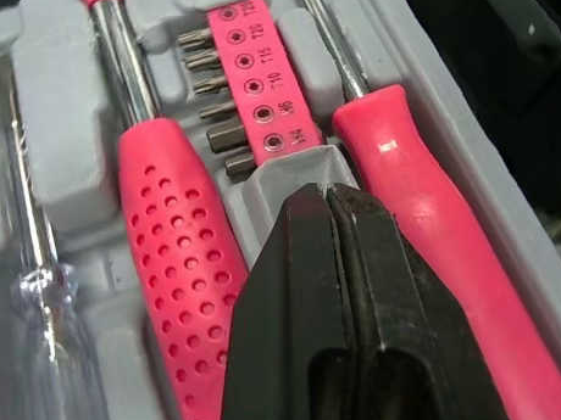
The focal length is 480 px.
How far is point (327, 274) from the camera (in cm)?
6.5
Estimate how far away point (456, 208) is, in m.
0.096
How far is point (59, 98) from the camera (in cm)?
10.6
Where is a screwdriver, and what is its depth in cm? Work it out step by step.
Position in the image: (400, 171)
Opposite edges: (368, 185), (428, 151)
Span in the image = √((428 - 368)² + (185 - 151)²) = 69 px
True span ≈ 1.5 cm
Depth = focal length · true span / span in the image = 480 · 1.5 / 69 = 10.4 cm
